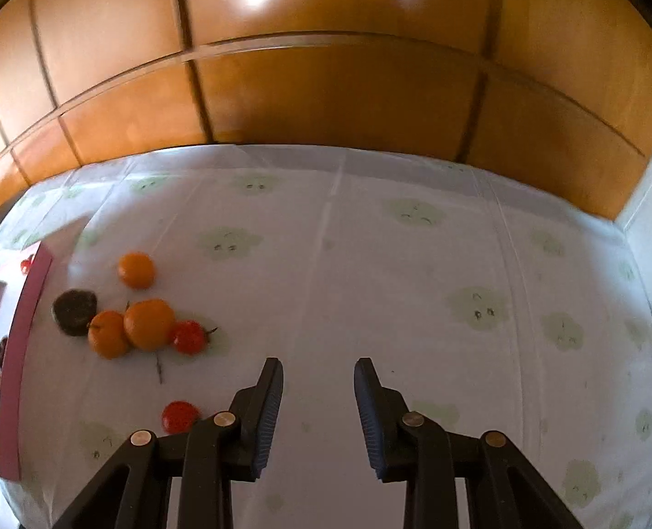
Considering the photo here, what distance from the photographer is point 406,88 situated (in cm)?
29.2

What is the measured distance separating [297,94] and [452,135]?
8.38 inches

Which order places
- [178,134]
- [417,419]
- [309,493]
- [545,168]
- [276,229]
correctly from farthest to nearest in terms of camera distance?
[178,134] → [545,168] → [276,229] → [309,493] → [417,419]

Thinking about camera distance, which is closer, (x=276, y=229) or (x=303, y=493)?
(x=303, y=493)

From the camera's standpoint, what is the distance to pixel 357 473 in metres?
0.135

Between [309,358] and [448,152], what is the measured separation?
1.091 feet

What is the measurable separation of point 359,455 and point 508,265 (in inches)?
8.71

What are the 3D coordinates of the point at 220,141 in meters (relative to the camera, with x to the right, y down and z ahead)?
(-0.163, -0.198, 0.392)

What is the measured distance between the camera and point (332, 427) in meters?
0.155

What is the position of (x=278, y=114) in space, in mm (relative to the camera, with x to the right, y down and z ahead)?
(-64, -212, 349)

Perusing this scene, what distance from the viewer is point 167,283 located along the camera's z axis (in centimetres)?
22.1

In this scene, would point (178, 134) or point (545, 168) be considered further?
point (178, 134)

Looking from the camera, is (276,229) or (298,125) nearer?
(276,229)

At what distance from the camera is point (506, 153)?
12.57 inches

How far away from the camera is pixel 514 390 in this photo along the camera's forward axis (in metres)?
0.164

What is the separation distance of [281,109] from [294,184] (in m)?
0.133

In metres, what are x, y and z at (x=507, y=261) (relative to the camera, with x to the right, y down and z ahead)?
(0.183, -0.007, 0.242)

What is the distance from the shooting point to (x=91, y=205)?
305 millimetres

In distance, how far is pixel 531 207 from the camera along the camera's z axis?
11.90 inches

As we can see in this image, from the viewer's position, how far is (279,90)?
0.321 meters

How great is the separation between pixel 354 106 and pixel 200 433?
37.3 cm

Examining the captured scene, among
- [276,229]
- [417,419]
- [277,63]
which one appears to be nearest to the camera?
[417,419]

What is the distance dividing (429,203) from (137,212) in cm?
34.1
